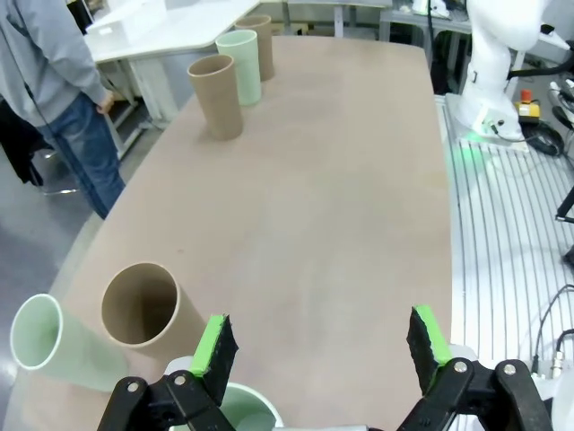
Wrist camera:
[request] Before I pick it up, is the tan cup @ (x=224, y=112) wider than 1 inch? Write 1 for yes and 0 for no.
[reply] 1
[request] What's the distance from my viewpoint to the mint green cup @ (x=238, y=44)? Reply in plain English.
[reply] The mint green cup @ (x=238, y=44) sits 23.1 inches from the camera.
